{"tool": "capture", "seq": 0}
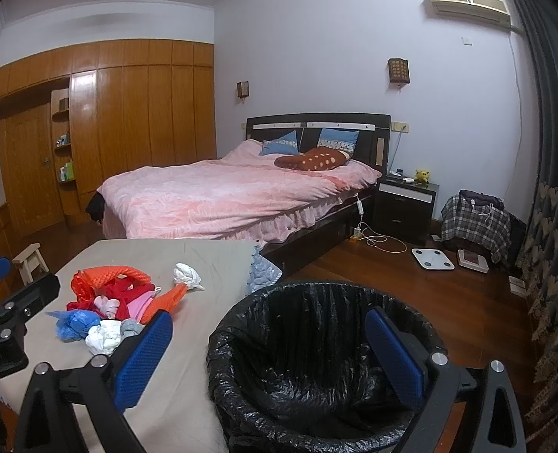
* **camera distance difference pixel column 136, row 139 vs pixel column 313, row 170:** 1.0 m
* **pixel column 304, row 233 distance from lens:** 1.4 m
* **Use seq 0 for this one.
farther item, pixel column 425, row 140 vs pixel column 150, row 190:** pixel column 425, row 140
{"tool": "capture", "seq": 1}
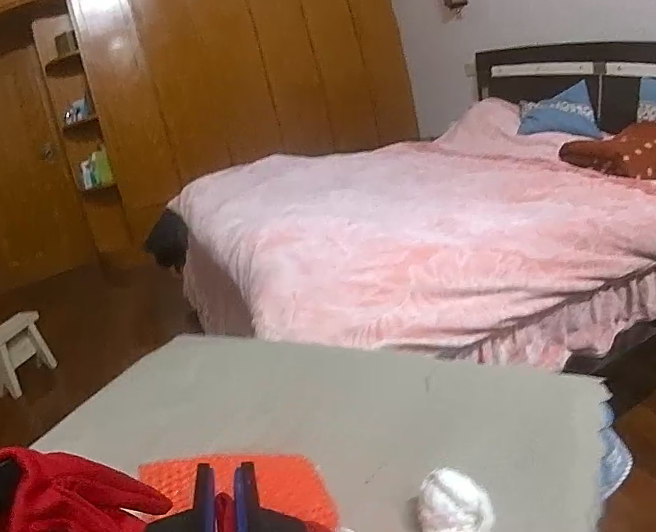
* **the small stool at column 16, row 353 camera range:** 1.7 m
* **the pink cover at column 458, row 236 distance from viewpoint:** 0.9 m
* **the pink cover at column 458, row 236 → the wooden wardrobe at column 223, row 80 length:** 2.7 m
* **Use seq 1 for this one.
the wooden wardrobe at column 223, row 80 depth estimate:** 3.1 m
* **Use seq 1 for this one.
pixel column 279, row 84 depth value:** 3.3 m
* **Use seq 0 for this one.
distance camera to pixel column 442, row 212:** 1.7 m
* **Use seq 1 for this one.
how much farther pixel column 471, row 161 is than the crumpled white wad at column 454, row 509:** 1.5 m
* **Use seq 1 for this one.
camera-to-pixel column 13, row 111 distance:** 3.0 m
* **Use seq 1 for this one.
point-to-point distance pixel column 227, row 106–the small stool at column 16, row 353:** 2.2 m
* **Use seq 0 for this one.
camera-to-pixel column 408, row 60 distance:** 1.6 m
